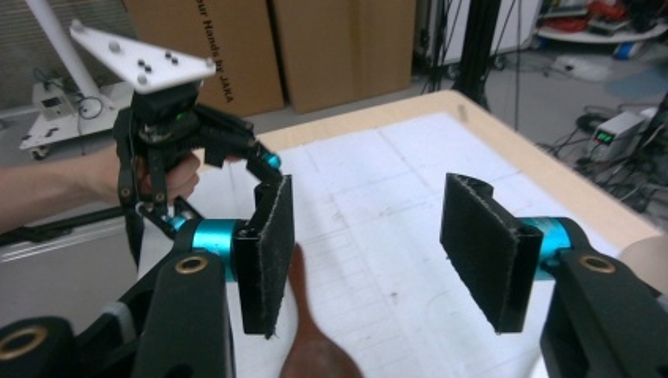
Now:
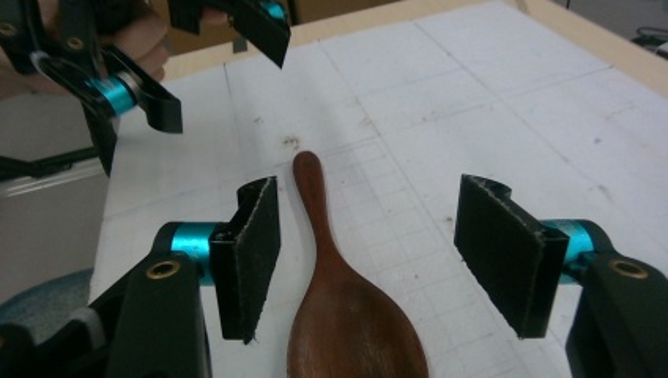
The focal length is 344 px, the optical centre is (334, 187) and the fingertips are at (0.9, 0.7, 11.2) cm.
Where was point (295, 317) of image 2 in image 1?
[281, 369]
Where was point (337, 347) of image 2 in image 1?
out of view
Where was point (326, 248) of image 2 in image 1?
[305, 316]
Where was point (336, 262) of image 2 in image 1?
[312, 327]
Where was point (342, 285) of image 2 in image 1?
[317, 344]
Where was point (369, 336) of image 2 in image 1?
out of view
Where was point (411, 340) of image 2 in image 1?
out of view
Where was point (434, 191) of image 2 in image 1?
[385, 272]
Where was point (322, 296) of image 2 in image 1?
[302, 352]
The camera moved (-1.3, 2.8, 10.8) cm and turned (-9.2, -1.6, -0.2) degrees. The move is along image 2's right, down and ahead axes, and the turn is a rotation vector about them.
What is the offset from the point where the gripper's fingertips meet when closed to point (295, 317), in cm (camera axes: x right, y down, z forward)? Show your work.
In image 1: (281, 369)
Lens distortion: small, but the point shifts too little to triangulate reliably
Depth by eye ≈ 20.1 cm
Right of the camera = (x - centre x) * depth / focal length = (295 - 334) * 20.1 / 344 = -2.3 cm
Down from the camera = (y - centre y) * depth / focal length = (317 - 187) * 20.1 / 344 = 7.6 cm
Offset = (right, down, depth) - fingertips = (-2.3, 7.6, 20.1) - (0.9, 0.7, 11.2) = (-3.2, 6.9, 8.9) cm
Between the fingers? no
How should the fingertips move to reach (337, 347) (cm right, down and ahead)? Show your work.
In image 1: out of view, so can't triangulate
Depth by eye ≈ 19.1 cm
Right of the camera = (x - centre x) * depth / focal length = (337 - 334) * 19.1 / 344 = 0.2 cm
Down from the camera = (y - centre y) * depth / focal length = (347 - 187) * 19.1 / 344 = 8.9 cm
Offset = (right, down, depth) - fingertips = (0.2, 8.9, 19.1) - (0.9, 0.7, 11.2) = (-0.7, 8.2, 7.9) cm
Between the fingers? no
